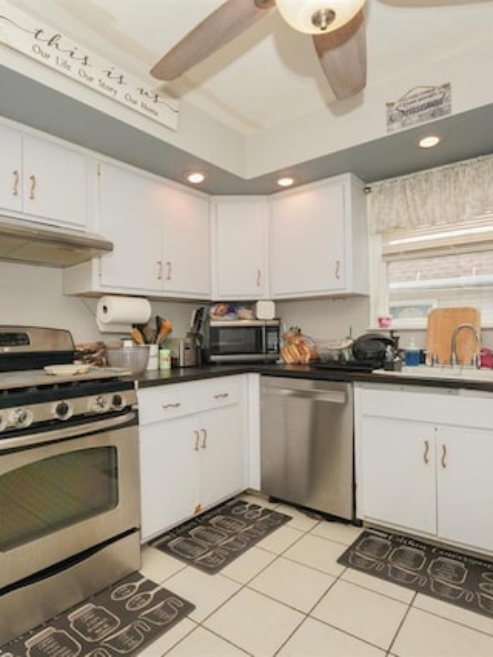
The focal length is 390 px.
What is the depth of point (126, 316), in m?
2.391
